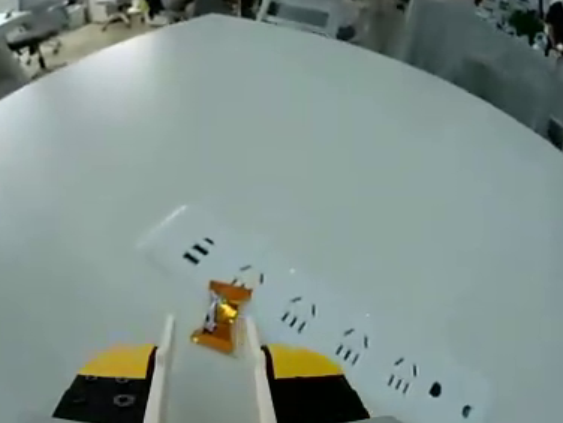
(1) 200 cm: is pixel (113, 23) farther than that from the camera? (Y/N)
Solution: Y
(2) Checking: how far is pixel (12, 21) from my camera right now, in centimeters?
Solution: About 107.1 cm
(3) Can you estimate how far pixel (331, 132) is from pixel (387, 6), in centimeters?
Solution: About 183.5 cm
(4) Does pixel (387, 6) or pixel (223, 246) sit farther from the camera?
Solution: Pixel (387, 6)
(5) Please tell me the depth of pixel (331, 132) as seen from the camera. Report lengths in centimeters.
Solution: About 35.4 cm
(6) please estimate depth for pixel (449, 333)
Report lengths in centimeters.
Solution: About 20.2 cm
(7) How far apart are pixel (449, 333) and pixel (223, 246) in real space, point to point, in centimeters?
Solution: About 18.6 cm
